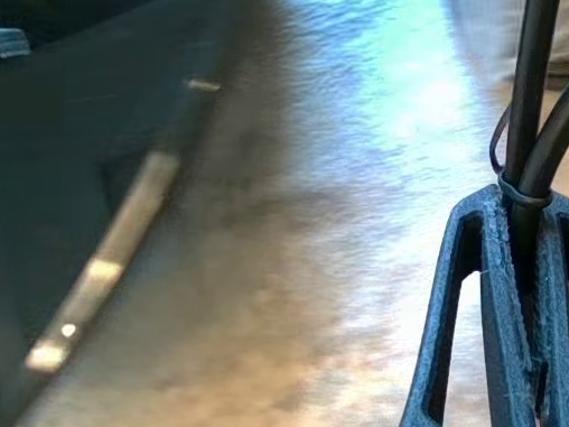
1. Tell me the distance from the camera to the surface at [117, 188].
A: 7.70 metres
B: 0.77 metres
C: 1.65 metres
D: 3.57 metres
B
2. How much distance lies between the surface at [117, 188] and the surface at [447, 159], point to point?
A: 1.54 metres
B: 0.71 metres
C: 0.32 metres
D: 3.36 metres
C
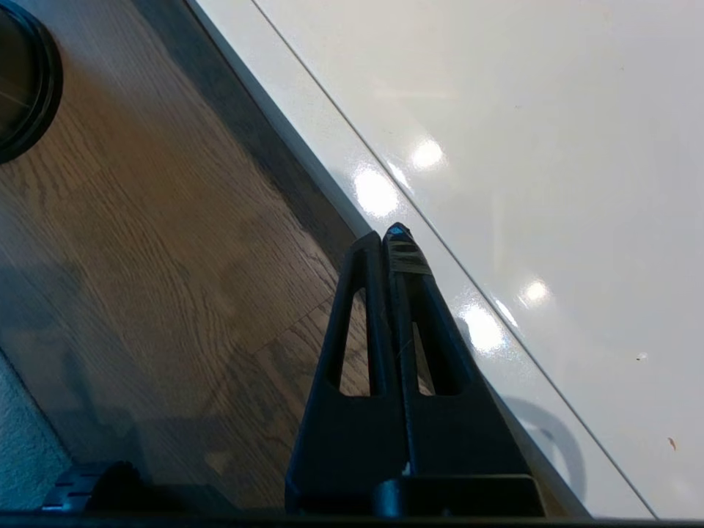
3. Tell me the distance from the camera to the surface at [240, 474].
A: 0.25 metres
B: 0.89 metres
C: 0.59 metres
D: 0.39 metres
C
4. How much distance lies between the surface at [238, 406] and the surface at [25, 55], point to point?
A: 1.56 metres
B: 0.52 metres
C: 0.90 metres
B
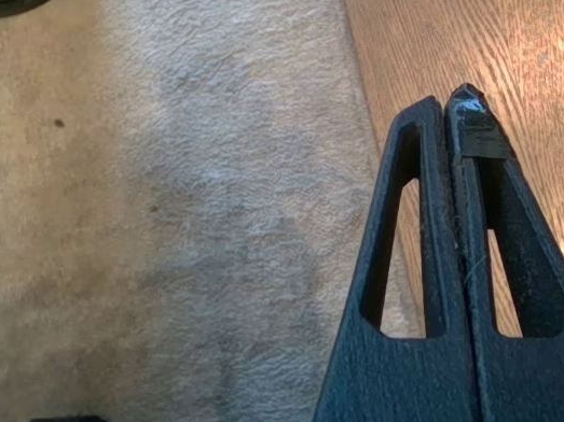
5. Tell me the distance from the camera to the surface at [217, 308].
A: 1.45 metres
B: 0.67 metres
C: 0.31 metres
B
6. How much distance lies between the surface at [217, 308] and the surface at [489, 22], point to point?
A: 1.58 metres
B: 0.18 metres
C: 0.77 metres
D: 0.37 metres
D
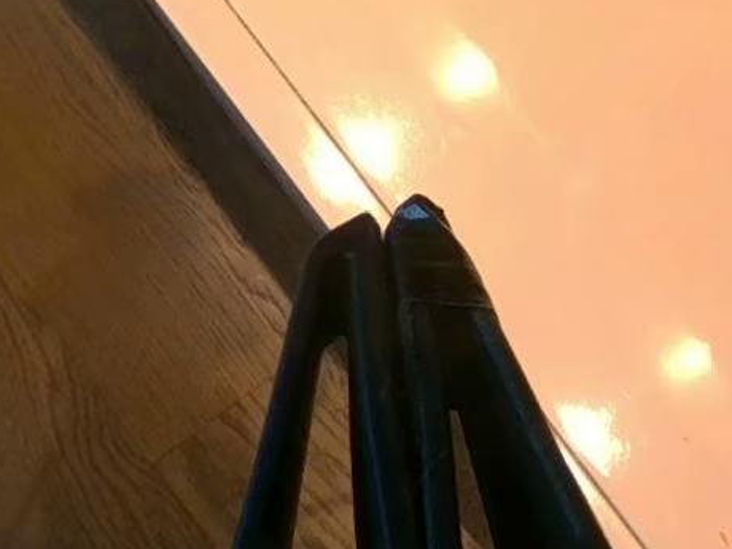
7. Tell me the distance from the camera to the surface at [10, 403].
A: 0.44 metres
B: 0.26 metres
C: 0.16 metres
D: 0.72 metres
D
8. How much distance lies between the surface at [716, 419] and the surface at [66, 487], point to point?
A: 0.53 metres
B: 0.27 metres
A
